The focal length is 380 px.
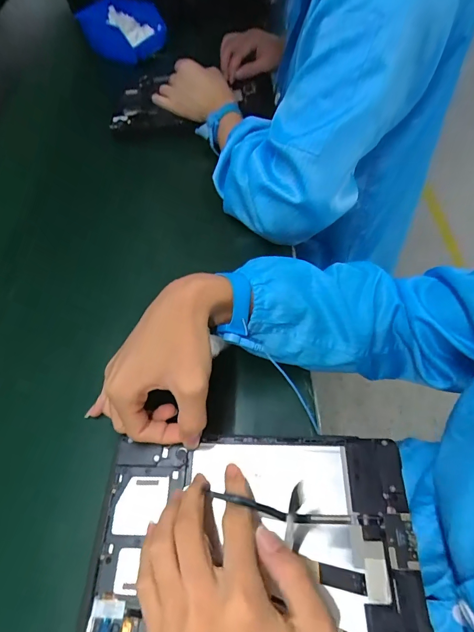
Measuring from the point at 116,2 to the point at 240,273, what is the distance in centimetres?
76.4

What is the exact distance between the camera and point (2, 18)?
96.5cm

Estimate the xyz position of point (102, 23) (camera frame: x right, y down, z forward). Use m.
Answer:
(-0.249, -0.541, 0.702)

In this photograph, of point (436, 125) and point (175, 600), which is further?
point (436, 125)

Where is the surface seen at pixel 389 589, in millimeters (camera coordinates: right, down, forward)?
(109, 195, 265)

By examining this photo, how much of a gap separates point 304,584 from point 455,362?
0.24m

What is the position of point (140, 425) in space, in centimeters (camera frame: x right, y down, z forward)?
(-8.0, 9.1, 31.2)

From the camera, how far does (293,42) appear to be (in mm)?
554

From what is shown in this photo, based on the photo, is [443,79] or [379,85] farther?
[443,79]

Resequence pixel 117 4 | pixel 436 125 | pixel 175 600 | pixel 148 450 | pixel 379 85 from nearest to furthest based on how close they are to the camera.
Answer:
pixel 175 600 → pixel 148 450 → pixel 379 85 → pixel 436 125 → pixel 117 4

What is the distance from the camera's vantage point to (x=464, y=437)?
0.31m

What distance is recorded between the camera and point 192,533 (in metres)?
0.25

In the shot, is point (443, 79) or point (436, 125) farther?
point (436, 125)

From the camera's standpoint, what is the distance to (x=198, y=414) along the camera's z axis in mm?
297

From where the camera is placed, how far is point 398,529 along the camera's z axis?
0.28 metres

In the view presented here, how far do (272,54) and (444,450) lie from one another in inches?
24.05

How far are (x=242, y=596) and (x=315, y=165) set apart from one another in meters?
0.36

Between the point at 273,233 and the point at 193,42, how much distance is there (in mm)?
726

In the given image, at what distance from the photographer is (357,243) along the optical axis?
63.5cm

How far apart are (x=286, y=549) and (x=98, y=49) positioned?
2.925ft

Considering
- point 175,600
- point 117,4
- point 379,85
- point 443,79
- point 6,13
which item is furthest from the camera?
point 6,13

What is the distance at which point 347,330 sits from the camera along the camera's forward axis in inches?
14.04

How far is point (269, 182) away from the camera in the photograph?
412 mm
